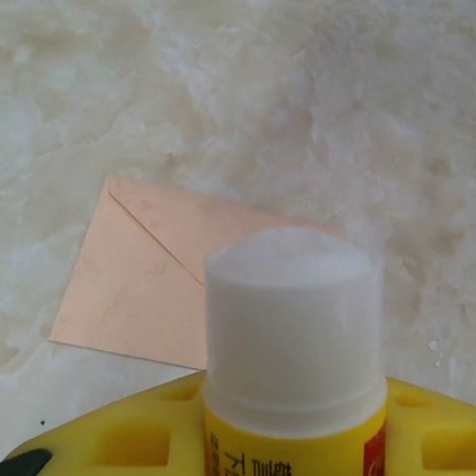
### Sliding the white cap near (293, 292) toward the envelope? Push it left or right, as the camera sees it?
left

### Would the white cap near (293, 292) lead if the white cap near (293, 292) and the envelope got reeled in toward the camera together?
yes

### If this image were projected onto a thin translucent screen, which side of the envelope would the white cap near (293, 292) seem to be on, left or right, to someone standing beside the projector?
right

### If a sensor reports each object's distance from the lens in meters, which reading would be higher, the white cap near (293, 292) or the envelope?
the envelope

